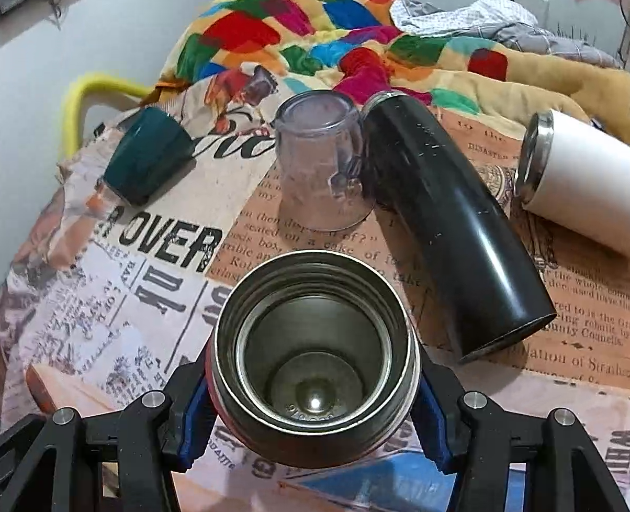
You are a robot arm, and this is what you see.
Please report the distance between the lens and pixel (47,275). It's 35.5 cm away.
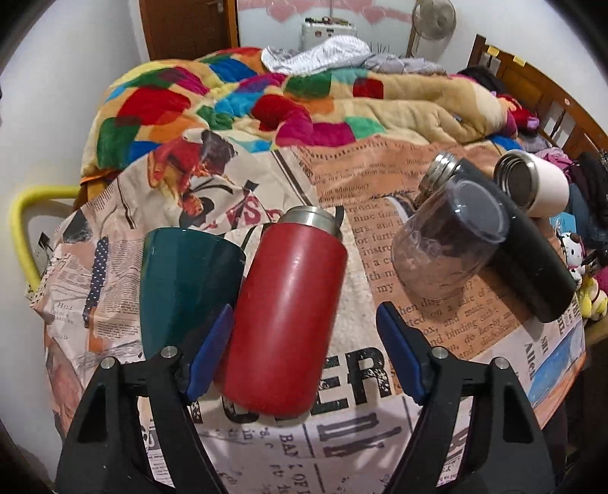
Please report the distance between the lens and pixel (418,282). It's 16.2 cm away.
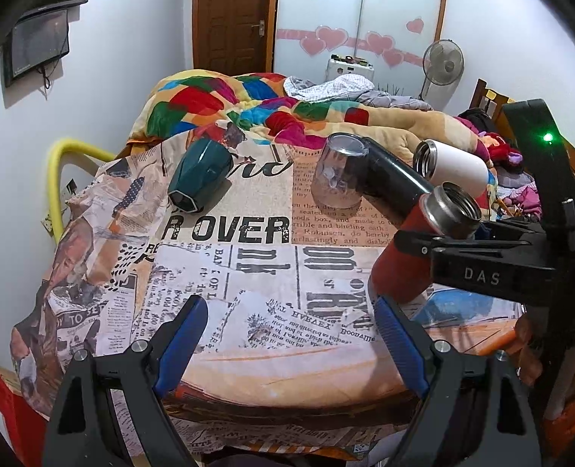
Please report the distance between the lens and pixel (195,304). It's 10.3 cm away.
